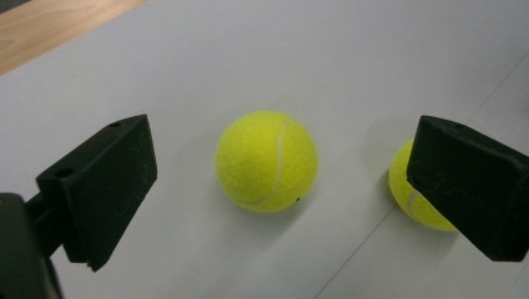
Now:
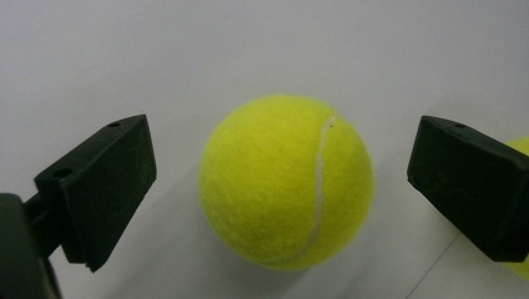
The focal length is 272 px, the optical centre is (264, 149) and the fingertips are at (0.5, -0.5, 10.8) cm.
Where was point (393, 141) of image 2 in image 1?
[345, 146]
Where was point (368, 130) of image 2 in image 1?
[328, 139]
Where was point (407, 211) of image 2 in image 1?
[356, 191]
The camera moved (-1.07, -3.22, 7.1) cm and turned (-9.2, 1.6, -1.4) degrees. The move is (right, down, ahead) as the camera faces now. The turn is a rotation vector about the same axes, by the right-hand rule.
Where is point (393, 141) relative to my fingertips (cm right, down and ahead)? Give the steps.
Match in image 1: (345, 146)
Lens distortion: small
With the camera's turn undone = (345, 146) rotated by (9.2, -1.6, 1.4) degrees = (338, 104)
Parallax in x = 338 − 393 = -55 px
Pixels from centre = 338 − 264 = 74 px
Depth = (focal length × move right − pixels from centre × move ahead) / parallax = (272 × (-1.07) − 74 × 7.1) / (-55) = (-291.04 − 525.4) / (-55) = -816.44 / (-55) = 14.8 cm
Right of the camera = (x − centre x) × depth / focal length = (393 − 264) × 14.8 / 272 = 7.0 cm
Down from the camera = (y − centre y) × depth / focal length = (141 − 149) × 14.8 / 272 = -0.4 cm
From the fingertips = (right, down, depth) − fingertips = (7.0, -0.4, 14.8) − (0.5, -0.5, 10.8) = (6.5, 0.1, 4.0) cm
Between the fingers? no
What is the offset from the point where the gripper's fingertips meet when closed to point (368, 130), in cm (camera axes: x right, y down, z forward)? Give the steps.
Match in image 1: (328, 139)
Lens distortion: small
With the camera's turn undone = (328, 139) rotated by (9.2, -1.6, 1.4) degrees = (322, 96)
Parallax in x = 322 − 368 = -46 px
Pixels from centre = 322 − 264 = 58 px
Depth = (focal length × move right − pixels from centre × move ahead) / parallax = (272 × (-1.07) − 58 × 7.1) / (-46) = (-291.04 − 411.8) / (-46) = -702.84 / (-46) = 15.3 cm
Right of the camera = (x − centre x) × depth / focal length = (368 − 264) × 15.3 / 272 = 5.9 cm
Down from the camera = (y − centre y) × depth / focal length = (130 − 149) × 15.3 / 272 = -1.1 cm
From the fingertips = (right, down, depth) − fingertips = (5.9, -1.1, 15.3) − (0.5, -0.5, 10.8) = (5.4, -0.6, 4.5) cm
Between the fingers? no
